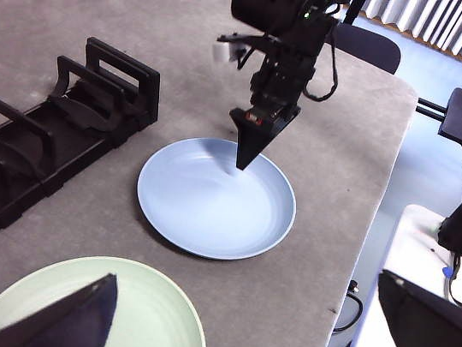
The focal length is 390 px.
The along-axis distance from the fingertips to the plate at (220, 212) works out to 34.6 cm.
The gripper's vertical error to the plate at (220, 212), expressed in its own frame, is 10.8 cm down.
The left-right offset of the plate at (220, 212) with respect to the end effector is 3.6 cm to the left.
